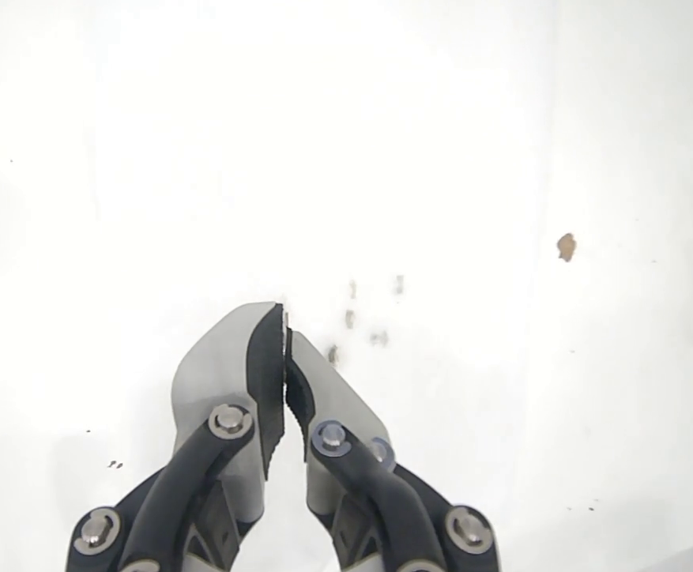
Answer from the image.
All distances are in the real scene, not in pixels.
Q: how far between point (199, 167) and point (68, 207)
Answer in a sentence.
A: The direct distance between point (199, 167) and point (68, 207) works out to 2 in.
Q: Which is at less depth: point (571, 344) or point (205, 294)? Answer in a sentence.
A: Comparing how far point (571, 344) and point (205, 294) are from the camera, the nearer is point (205, 294).
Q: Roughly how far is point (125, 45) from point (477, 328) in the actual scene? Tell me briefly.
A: Straight-line distance, point (125, 45) to point (477, 328): 8 in.
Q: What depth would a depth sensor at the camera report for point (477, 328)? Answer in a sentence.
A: From where the picture was taken, point (477, 328) is about 8 in away.
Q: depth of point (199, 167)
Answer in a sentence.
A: The camera is separated from point (199, 167) by 6 in.
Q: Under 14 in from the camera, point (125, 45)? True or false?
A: true
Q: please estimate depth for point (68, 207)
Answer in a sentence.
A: The depth of point (68, 207) is 6 in.
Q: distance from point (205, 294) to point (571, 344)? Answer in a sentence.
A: A straight line from point (205, 294) to point (571, 344) would be 8 in long.
